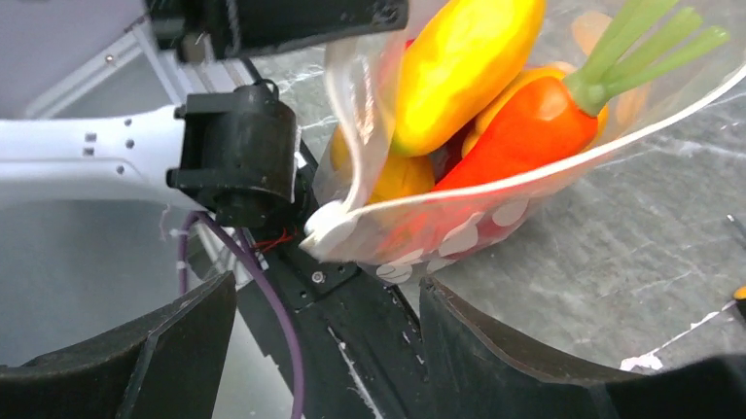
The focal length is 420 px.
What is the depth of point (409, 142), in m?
0.232
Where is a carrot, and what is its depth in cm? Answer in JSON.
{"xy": [541, 130], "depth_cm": 19.1}
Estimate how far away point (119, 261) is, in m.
0.427
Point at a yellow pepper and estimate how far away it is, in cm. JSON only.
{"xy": [466, 55], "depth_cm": 21.2}
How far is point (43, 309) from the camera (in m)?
0.434
